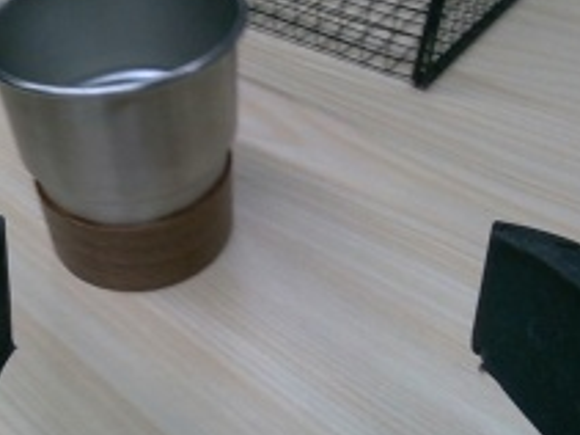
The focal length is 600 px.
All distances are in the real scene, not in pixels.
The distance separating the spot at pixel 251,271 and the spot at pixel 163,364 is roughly 2 inches.
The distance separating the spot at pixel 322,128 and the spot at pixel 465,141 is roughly 2 inches.
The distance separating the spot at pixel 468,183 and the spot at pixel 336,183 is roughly 2 inches.
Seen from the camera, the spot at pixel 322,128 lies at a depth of 11 inches.
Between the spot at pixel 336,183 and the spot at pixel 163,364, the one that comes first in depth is the spot at pixel 163,364.
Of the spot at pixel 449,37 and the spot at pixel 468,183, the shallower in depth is the spot at pixel 468,183.
